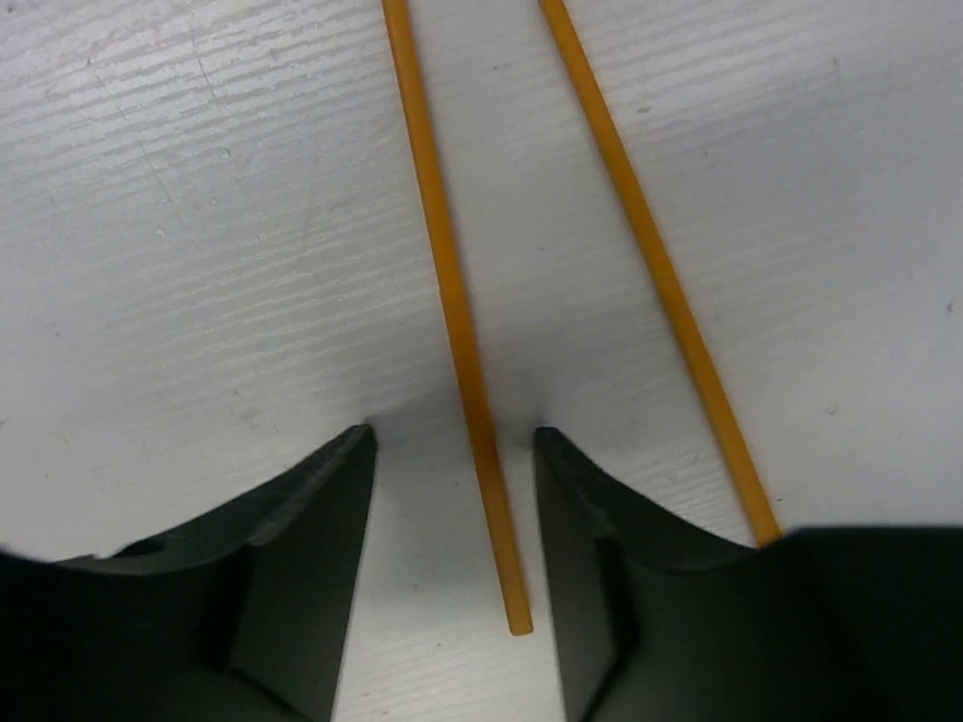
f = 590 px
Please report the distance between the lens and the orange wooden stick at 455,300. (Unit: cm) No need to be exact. The camera is 14 cm from the orange wooden stick at 455,300.
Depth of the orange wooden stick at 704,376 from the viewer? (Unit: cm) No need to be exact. Its depth is about 14 cm.
